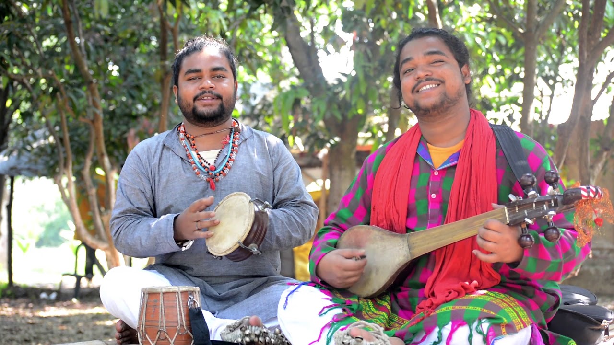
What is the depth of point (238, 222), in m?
3.08
